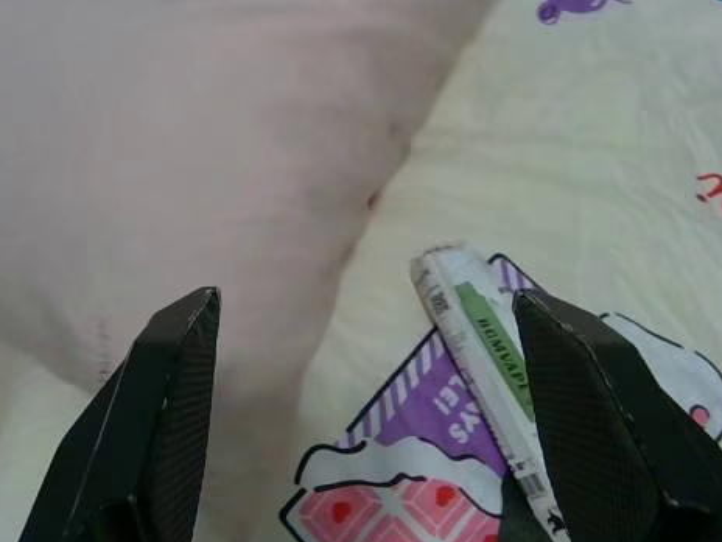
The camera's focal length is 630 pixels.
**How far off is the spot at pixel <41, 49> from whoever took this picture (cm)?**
The spot at pixel <41, 49> is at a depth of 24.0 cm.

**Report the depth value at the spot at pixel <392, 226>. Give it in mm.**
Looking through the camera, the spot at pixel <392, 226> is about 353 mm away.

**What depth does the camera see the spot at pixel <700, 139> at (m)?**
The spot at pixel <700, 139> has a depth from the camera of 0.426 m.

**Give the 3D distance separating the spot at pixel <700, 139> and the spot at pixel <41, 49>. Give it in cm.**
The 3D distance between the spot at pixel <700, 139> and the spot at pixel <41, 49> comes to 40.1 cm.

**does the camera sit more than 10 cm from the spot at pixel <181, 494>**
no

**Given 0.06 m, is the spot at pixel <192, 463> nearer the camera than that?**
no

